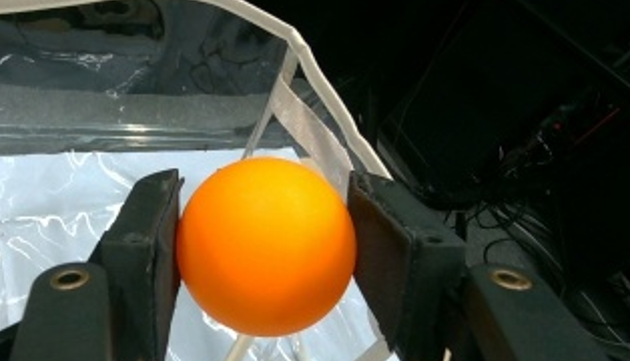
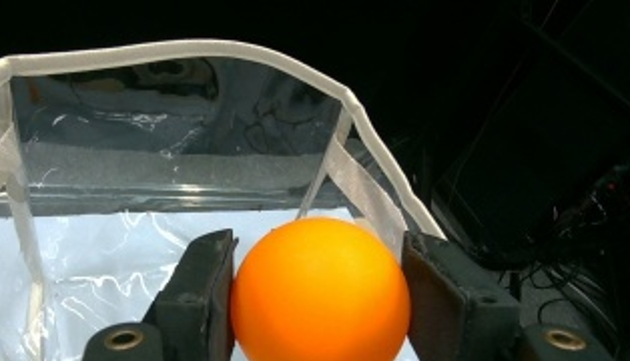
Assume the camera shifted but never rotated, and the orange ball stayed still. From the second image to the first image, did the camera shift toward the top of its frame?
no

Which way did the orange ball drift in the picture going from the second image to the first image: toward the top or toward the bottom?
toward the top

